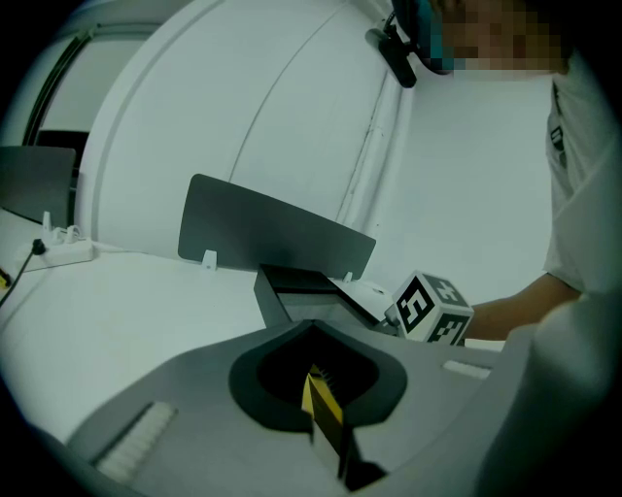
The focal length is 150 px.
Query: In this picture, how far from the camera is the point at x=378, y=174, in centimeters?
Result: 77.3
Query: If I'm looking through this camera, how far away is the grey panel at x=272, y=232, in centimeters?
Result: 44.6
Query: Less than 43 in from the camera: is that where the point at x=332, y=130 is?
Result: yes
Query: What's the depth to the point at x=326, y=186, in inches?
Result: 24.9
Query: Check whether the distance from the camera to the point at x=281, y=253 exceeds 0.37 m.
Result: yes
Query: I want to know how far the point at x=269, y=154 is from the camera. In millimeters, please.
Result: 475
